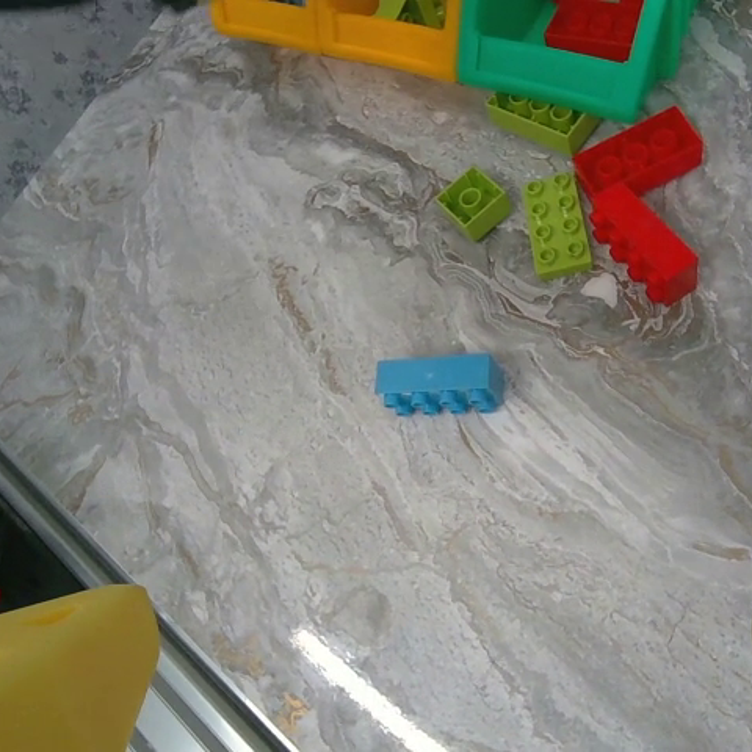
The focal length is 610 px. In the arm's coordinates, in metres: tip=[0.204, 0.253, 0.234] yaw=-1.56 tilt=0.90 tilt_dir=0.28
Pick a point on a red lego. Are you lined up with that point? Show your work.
Red lego: at (657, 149)
Where the gripper would land if lowered vertically: (607, 630)
Offset right in the picture ≈ 0.058 m
Offset up in the picture ≈ 0.243 m
Picture right, in the arm's axes = (cos(yaw), sin(yaw)) = (cos(-1.56), sin(-1.56)) = (0.011, -1.000)
Picture up, in the arm's axes = (-sin(yaw), cos(yaw)) = (1.000, 0.011)
Move = offset right × picture right + offset up × picture up = 0.058 × (0.011, -1.000) + 0.243 × (1.000, 0.011) = (0.244, -0.055) m
Goal = tip + move = (0.204, 0.253) + (0.244, -0.055) = (0.448, 0.198) m
Distance to move = √(0.244² + (-0.055)²) = 0.250 m
Lined up (within 0.02 m)? 0.250 ≥ 0.02, so no
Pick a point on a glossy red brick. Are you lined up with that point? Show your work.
Glossy red brick: at (588, 27)
Where the gripper would land if lowered vertically: (607, 630)
Offset right in the picture ≈ 0.033 m, ignoring height (the point only appears left of the landing spot because of the viewpoint)
Offset up in the picture ≈ 0.344 m
Picture right, in the arm's axes = (cos(yaw), sin(yaw)) = (cos(-1.56), sin(-1.56)) = (0.011, -1.000)
Picture up, in the arm's axes = (-sin(yaw), cos(yaw)) = (1.000, 0.011)
Move = offset right × picture right + offset up × picture up = 0.033 × (0.011, -1.000) + 0.344 × (1.000, 0.011) = (0.344, -0.029) m
Goal = tip + move = (0.204, 0.253) + (0.344, -0.029) = (0.548, 0.224) m
Distance to move = √(0.344² + (-0.029)²) = 0.345 m
Lined up (within 0.02 m)? 0.345 ≥ 0.02, so no
